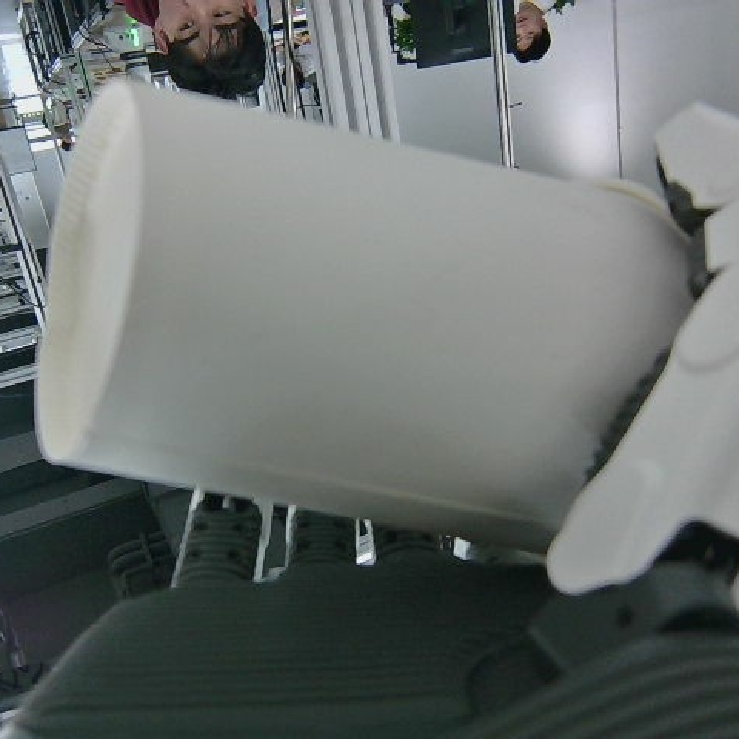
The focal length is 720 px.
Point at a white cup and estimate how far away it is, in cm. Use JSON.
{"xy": [313, 316], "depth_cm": 11.0}
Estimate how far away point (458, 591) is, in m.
0.116
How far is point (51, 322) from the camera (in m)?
0.139
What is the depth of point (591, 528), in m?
0.094
